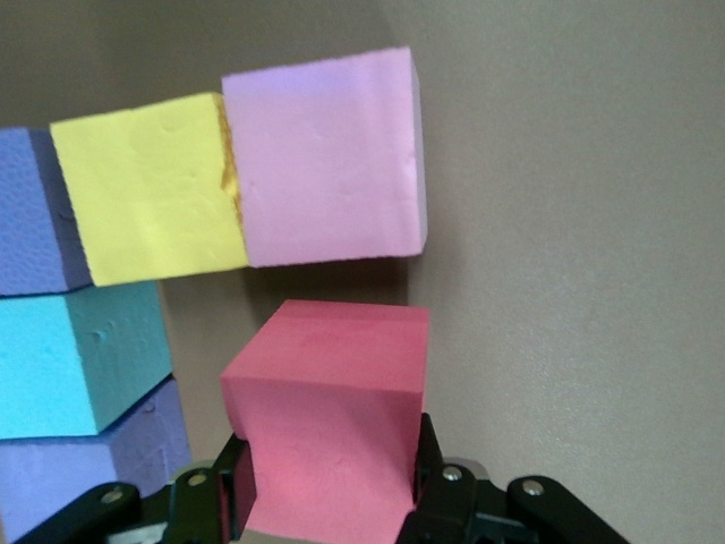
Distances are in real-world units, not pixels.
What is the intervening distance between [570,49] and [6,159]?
0.21m

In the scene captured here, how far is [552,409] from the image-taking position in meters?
0.21

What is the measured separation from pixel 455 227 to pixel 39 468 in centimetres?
20.6

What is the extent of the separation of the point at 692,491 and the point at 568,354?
0.09 m

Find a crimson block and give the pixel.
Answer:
(329,418)

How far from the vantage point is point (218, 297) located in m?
0.22

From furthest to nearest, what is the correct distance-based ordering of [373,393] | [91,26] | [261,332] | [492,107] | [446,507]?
1. [91,26]
2. [492,107]
3. [261,332]
4. [373,393]
5. [446,507]

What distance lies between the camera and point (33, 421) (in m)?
0.18

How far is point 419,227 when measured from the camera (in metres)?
0.14

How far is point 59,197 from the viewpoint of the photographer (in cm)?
16.2

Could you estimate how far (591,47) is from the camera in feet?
0.56

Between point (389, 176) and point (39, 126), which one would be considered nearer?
point (389, 176)

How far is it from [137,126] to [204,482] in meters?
0.11

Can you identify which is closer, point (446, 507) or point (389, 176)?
point (446, 507)

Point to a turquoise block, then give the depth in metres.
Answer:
(79, 357), 0.171 metres

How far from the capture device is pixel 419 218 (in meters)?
0.14

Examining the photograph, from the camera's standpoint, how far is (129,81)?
205 millimetres

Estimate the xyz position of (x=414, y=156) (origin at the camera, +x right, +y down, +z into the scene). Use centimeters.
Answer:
(1.5, -3.5, 13.3)

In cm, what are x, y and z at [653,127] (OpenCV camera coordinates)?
(11.5, -5.8, 17.3)
